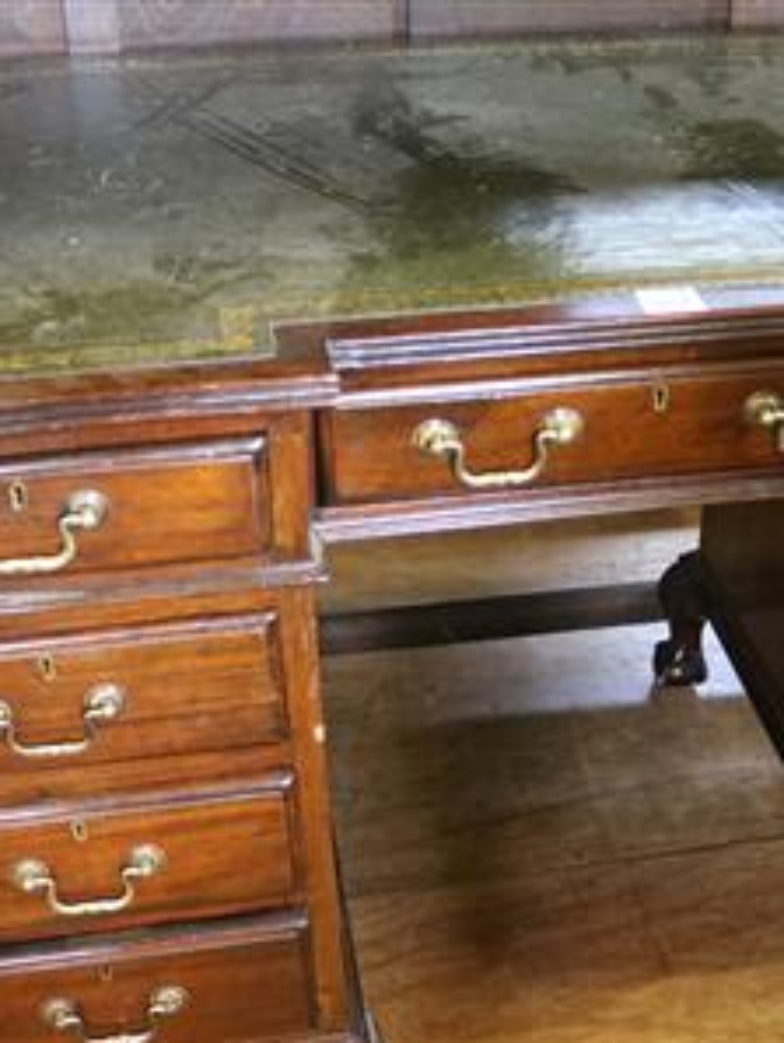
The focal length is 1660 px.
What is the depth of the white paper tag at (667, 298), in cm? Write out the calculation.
Edge pixels: (636, 302), (703, 298)
Actual size ≈ 5.6 cm
Size in pixels = √((703 − 636)² + (302 − 298)²) = 67 px
Depth = focal length × actual size ÷ size in pixels = 1660 × 5.6 ÷ 67 = 138.7 cm
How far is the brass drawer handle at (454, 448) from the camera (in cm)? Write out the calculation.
Edge pixels: (413, 440), (584, 426)
Actual size ≈ 14.4 cm
Size in pixels = √((584 − 413)² + (440 − 426)²) = 172 px
Depth = focal length × actual size ÷ size in pixels = 1660 × 14.4 ÷ 172 = 139.0 cm
